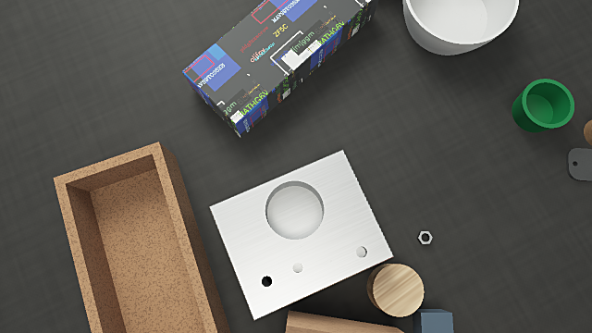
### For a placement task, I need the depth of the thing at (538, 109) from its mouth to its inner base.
19 mm

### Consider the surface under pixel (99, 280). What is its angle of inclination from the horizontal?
90°

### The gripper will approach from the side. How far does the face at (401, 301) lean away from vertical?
90°

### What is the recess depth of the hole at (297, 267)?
8 mm

